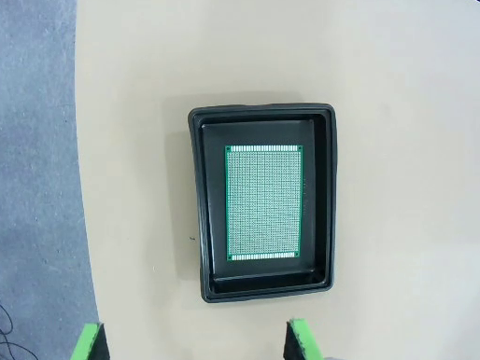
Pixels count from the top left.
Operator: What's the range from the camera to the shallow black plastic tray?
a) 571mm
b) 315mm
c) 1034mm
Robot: b
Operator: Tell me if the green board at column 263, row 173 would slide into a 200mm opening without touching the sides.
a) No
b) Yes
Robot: b
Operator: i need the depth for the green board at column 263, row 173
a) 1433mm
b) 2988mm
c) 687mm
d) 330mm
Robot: d
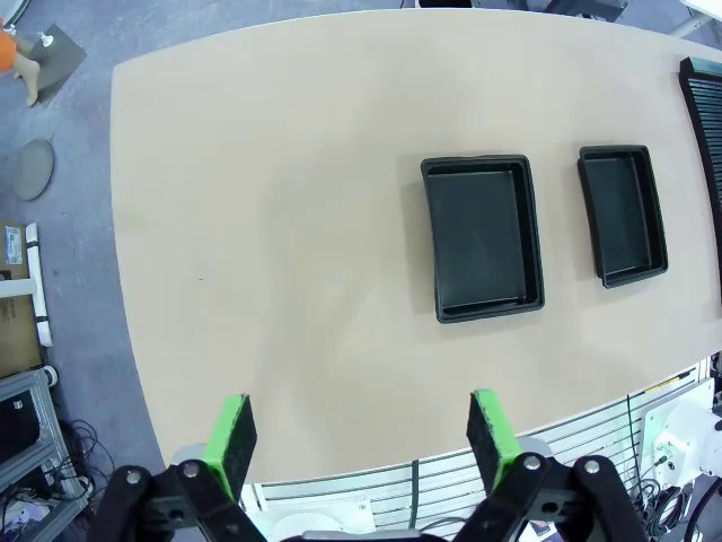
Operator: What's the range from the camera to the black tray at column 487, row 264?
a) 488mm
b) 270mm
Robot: a
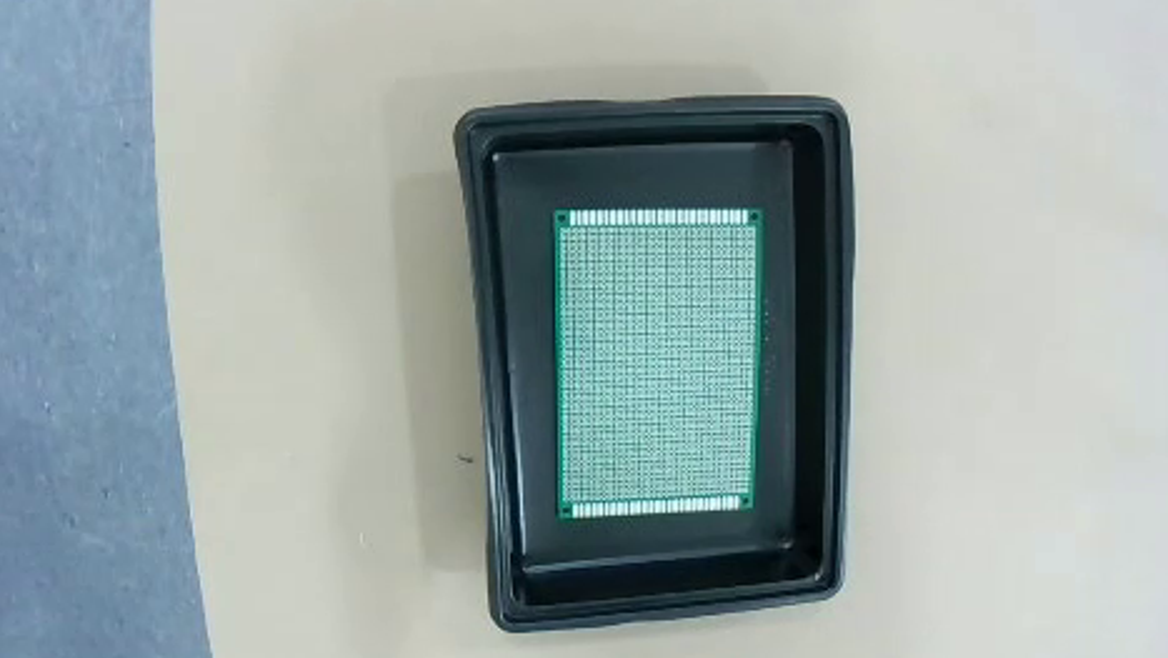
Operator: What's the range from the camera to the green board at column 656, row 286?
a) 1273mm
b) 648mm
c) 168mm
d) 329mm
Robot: d
